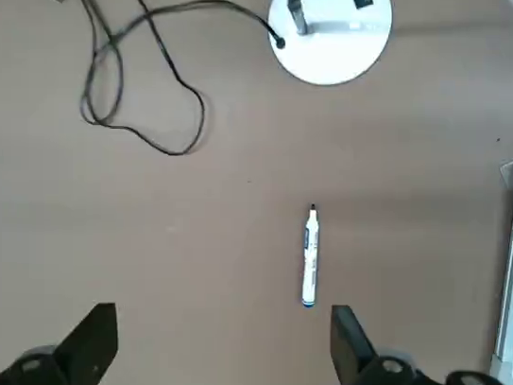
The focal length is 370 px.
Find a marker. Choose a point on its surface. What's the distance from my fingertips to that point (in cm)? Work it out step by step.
Where the fingertips would meet: at (226, 310), depth ≈ 15.6 cm
Marker: at (309, 257), depth ≈ 47.0 cm
Forward = object depth - fingertip depth = 47.0 - 15.6 = 31.4 cm
Right of the fingertips ≈ 9.0 cm
Down from the fingertips ≈ 3.4 cm
Distance = √(forward² + right² + down²) = √(31.4² + 9.0² + 3.4²) = 32.8 cm
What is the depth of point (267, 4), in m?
0.431
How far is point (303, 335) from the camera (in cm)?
49.7
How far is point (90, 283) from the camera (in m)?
0.525
